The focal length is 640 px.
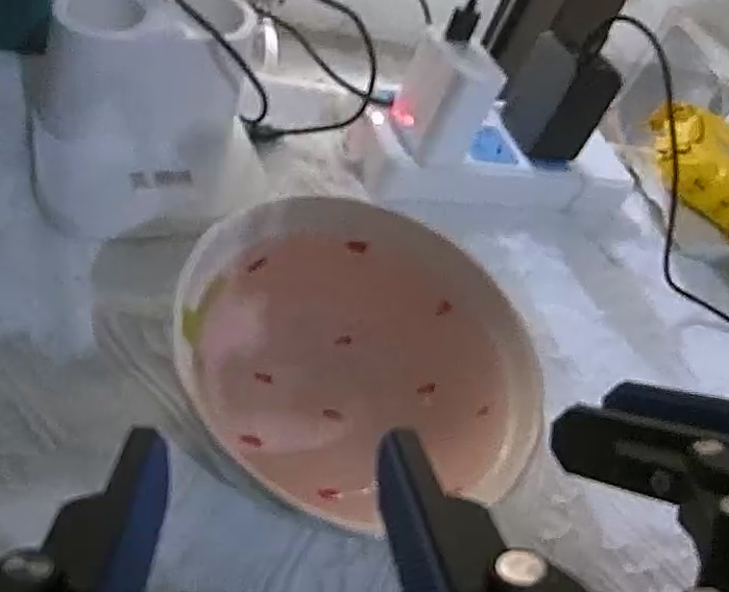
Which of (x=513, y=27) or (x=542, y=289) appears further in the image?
(x=513, y=27)

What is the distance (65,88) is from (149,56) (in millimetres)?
40

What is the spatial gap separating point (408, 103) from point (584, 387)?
16.6 centimetres

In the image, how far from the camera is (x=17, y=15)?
25.9 cm

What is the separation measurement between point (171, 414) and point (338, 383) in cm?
6.3

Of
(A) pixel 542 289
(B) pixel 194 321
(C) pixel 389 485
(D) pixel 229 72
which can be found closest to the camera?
(C) pixel 389 485

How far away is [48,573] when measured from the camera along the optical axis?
7.2 cm

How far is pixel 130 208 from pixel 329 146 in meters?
0.124

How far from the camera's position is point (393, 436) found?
0.392ft

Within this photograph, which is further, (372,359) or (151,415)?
(372,359)

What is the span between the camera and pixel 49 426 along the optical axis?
190 mm

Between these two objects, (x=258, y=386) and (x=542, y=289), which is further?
(x=542, y=289)

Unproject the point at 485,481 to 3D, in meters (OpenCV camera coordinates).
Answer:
(0.037, 0.054, 0.182)

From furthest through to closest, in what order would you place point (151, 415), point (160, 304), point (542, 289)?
1. point (542, 289)
2. point (160, 304)
3. point (151, 415)

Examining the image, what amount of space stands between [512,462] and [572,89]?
0.219 m

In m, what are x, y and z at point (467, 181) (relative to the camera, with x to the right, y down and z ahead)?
(0.056, -0.060, 0.335)

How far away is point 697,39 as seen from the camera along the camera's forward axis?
1.999 meters

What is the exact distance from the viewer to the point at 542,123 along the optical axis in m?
0.339

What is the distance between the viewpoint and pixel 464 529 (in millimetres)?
93

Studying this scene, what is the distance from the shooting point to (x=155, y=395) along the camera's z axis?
0.213m

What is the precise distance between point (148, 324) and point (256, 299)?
0.044 meters

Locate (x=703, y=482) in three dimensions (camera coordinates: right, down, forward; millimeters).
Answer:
(72, 38, 117)

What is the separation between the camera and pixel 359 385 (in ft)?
0.793
